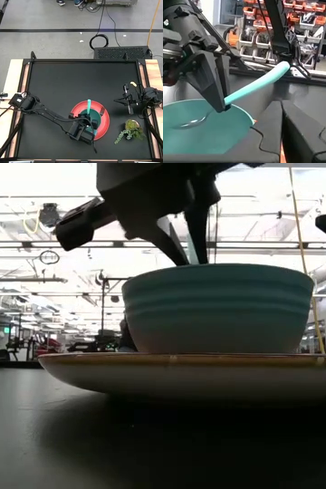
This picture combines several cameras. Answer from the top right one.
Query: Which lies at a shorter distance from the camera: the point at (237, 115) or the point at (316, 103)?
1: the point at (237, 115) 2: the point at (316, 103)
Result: 1
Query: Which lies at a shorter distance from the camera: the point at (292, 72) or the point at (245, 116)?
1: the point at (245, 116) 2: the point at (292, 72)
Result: 1
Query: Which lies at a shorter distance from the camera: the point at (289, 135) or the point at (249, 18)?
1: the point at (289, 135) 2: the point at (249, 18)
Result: 1
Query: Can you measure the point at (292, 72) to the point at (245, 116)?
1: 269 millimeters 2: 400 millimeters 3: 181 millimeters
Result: 2
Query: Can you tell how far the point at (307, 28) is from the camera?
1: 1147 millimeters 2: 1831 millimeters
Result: 2
